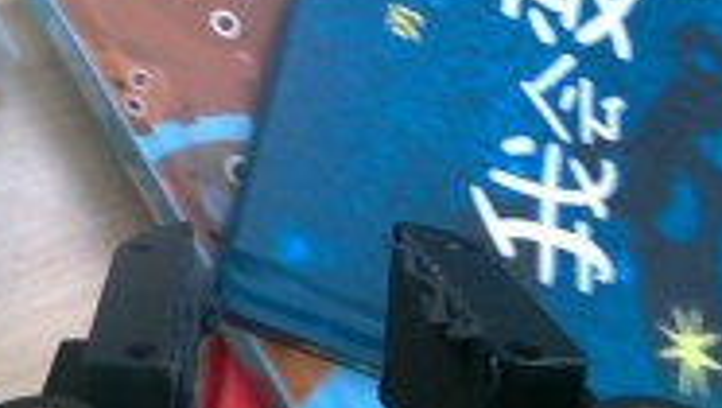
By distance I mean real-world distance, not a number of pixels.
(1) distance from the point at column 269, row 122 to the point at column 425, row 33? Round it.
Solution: 0.04 meters.
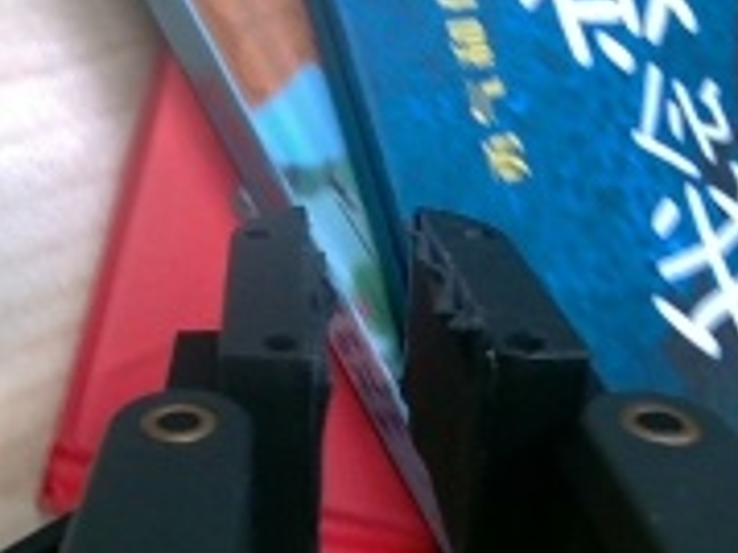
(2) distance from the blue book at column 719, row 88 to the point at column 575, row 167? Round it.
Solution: 0.05 meters.
